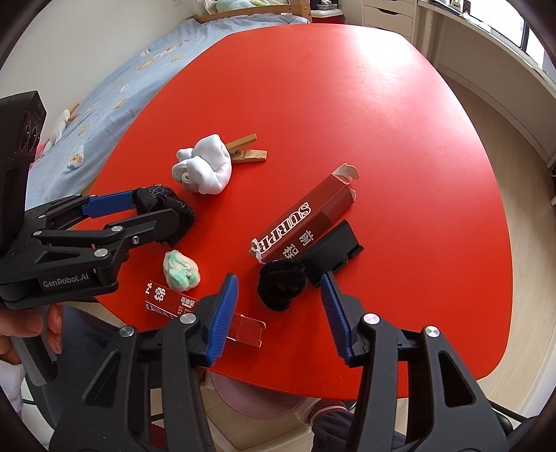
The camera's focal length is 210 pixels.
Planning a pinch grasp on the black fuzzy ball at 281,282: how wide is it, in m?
0.027 m
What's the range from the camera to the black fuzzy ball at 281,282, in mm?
118 mm
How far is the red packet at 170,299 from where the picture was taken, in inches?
5.1 in
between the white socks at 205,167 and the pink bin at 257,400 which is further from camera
The pink bin
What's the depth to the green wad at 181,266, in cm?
13.6 cm
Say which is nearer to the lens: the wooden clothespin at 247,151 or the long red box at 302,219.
The long red box
